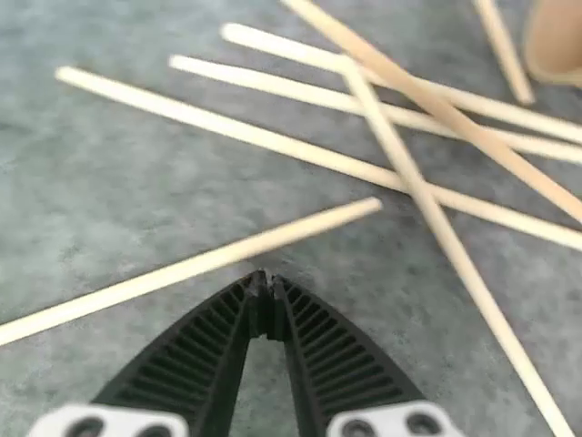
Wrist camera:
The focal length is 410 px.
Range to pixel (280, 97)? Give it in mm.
roughly 144 millimeters
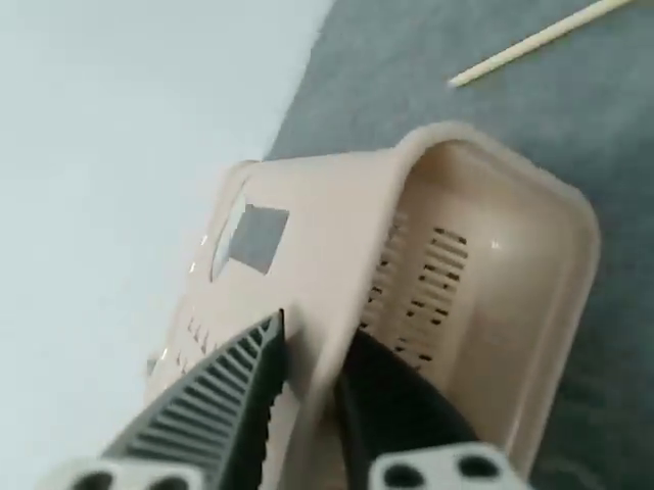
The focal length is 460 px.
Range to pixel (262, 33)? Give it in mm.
roughly 440 millimeters
